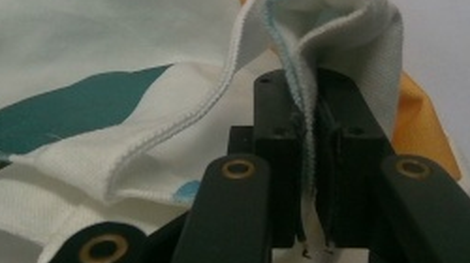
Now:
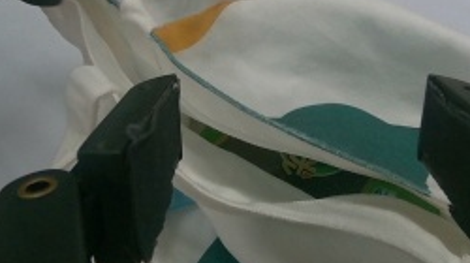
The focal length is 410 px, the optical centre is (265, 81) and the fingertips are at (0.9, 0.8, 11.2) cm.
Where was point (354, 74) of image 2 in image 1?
[104, 38]
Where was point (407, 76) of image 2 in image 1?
[149, 20]
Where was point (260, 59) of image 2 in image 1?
[8, 59]
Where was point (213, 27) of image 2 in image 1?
out of view
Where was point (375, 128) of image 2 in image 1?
[117, 84]
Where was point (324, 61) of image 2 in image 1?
[70, 36]
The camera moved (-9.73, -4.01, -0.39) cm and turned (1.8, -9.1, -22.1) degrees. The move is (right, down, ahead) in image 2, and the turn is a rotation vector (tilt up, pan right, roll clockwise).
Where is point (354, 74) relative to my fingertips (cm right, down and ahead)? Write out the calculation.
Match in image 1: (104, 38)
Lens distortion: small
Corrected for the turn = (104, 38) rotated by (-1.8, 9.1, 22.1) degrees = (198, 10)
Disparity in x = 198 - 354 = -156 px
Pixels from centre = 198 - 265 = -67 px
Depth = (focal length × move right - pixels from centre × move ahead) / disparity = (410 × (-9.73) - (-67) × (-0.39)) / (-156) = (-3989.3 - 26.13) / (-156) = -4015.43 / (-156) = 25.7 cm
Right of the camera = (x - centre x) × depth / focal length = (354 - 265) × 25.7 / 410 = 5.6 cm
Down from the camera = (y - centre y) × depth / focal length = (74 - 81) × 25.7 / 410 = -0.4 cm
Offset = (right, down, depth) - fingertips = (5.6, -0.4, 25.7) - (0.9, 0.8, 11.2) = (4.7, -1.2, 14.5) cm
Between the fingers? no
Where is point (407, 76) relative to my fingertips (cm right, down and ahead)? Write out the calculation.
Match in image 1: (149, 20)
Lens distortion: small
Corrected for the turn = (149, 20) rotated by (-1.8, 9.1, 22.1) degrees = (243, 9)
Disparity in x = 243 - 407 = -164 px
Pixels from centre = 243 - 265 = -22 px
Depth = (focal length × move right - pixels from centre × move ahead) / disparity = (410 × (-9.73) - (-22) × (-0.39)) / (-164) = (-3989.3 - 8.58) / (-164) = -3997.88 / (-164) = 24.4 cm
Right of the camera = (x - centre x) × depth / focal length = (407 - 265) × 24.4 / 410 = 8.5 cm
Down from the camera = (y - centre y) × depth / focal length = (76 - 81) × 24.4 / 410 = -0.3 cm
Offset = (right, down, depth) - fingertips = (8.5, -0.3, 24.4) - (0.9, 0.8, 11.2) = (7.6, -1.1, 13.2) cm
Between the fingers? no
